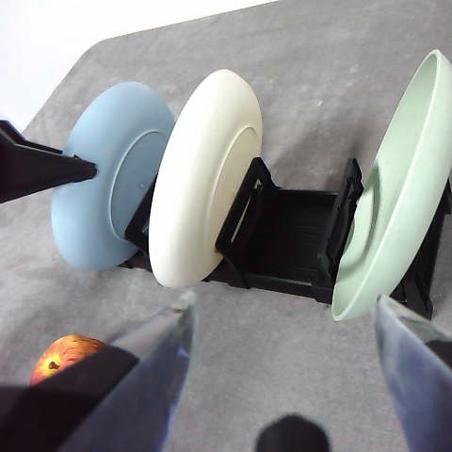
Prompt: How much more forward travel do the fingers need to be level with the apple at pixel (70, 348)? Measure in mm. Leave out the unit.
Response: 207

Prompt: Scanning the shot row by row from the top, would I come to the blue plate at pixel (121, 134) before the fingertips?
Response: yes

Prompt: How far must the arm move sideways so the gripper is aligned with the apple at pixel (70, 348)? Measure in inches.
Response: 8 left

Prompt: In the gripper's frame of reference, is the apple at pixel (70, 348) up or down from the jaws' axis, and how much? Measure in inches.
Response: 7 down

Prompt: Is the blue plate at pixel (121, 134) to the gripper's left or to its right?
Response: left

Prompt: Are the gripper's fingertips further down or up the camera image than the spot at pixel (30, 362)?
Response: up

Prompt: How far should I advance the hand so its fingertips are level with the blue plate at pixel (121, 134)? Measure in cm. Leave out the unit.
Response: 27

